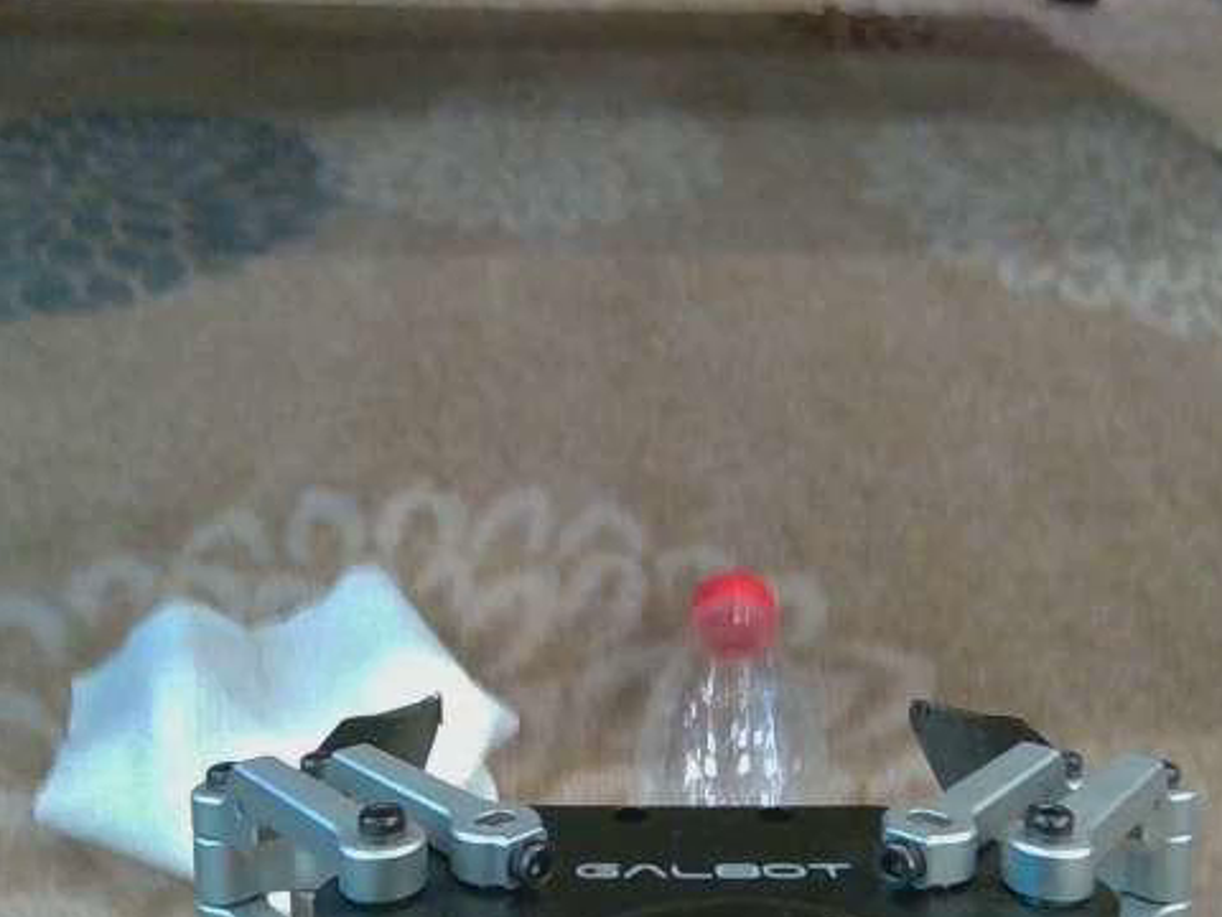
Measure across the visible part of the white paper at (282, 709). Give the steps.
True size ≈ 14.2 cm
Edges: (47, 776), (453, 661)
Size in the image = sqrt((453 - 47)^2 + (776 - 661)^2) = 422 px
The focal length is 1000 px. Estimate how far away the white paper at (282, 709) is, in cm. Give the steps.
Distance = focal length * true size / size in the image = 1000 * 14.2 / 422 = 33.6 cm
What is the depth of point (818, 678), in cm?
39.2
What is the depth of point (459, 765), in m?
0.325
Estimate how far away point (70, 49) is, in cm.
99.9
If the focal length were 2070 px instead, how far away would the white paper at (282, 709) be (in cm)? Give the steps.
Distance = focal length * true size / size in the image = 2070 * 14.2 / 422 = 69.7 cm
